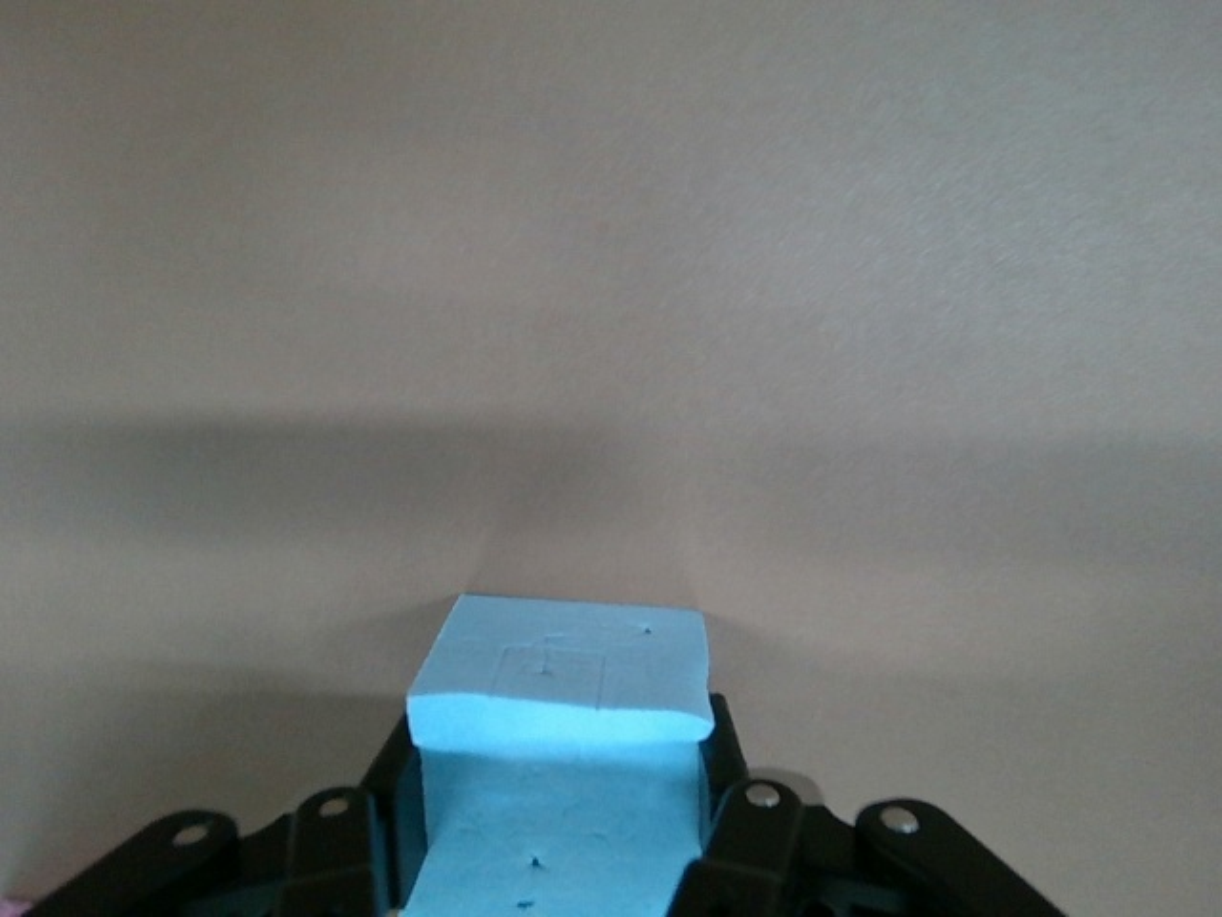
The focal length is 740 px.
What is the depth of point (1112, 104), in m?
0.17
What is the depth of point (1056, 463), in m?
0.18
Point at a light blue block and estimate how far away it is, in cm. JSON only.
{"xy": [562, 717], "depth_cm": 12.9}
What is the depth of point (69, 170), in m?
0.17
